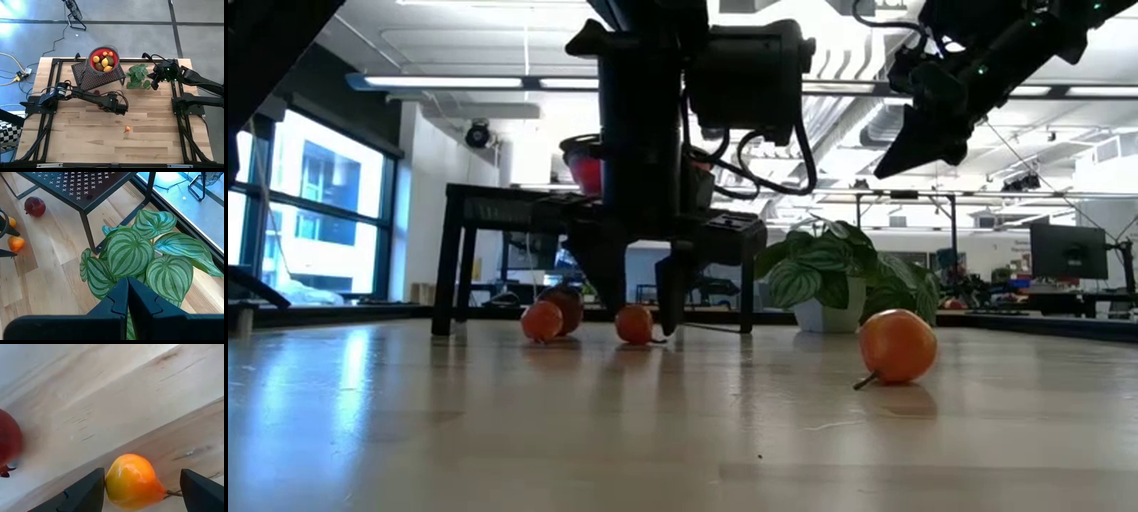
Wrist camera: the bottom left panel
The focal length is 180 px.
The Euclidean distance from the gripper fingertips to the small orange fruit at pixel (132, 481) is 1.1 centimetres.
